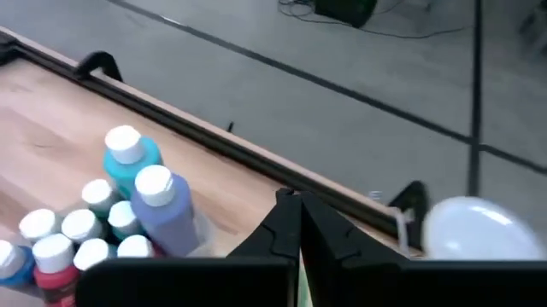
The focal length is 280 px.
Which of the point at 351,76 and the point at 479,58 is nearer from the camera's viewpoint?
the point at 351,76

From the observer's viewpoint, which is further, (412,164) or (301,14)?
(301,14)

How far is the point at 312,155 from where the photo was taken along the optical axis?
1.578 metres

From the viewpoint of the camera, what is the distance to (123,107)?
0.477 meters

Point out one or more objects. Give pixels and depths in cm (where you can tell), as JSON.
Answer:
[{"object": "bottles", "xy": [129, 214]}, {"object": "black frame rail", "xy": [198, 138], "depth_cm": 44.5}]

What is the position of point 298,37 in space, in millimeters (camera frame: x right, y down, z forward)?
(204, -977, 2312)

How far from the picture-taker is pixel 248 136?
5.282 feet

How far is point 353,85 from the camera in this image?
6.600ft

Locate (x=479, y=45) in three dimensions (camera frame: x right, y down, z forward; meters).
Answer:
(1.948, -1.040, 2.614)

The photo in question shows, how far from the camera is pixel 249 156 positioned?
0.433 m

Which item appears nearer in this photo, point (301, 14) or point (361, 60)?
point (361, 60)

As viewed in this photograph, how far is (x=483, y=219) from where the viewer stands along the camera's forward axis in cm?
30.9

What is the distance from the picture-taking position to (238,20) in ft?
7.792

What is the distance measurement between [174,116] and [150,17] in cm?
221.8

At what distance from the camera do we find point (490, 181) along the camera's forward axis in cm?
162.3

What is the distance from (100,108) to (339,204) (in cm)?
42.3

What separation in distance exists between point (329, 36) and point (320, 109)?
3.106 feet

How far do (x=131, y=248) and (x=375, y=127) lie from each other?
1735 mm
